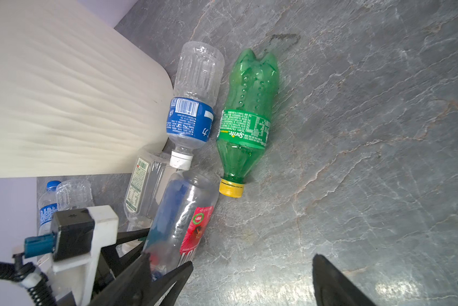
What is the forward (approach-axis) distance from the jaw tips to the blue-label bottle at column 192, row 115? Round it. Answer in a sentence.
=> The approach-axis offset between the TCP and the blue-label bottle at column 192, row 115 is 18 cm.
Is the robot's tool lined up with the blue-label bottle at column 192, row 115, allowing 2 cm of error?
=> No
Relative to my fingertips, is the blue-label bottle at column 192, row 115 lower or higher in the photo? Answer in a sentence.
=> In the photo, the blue-label bottle at column 192, row 115 appears higher than the fingertips.
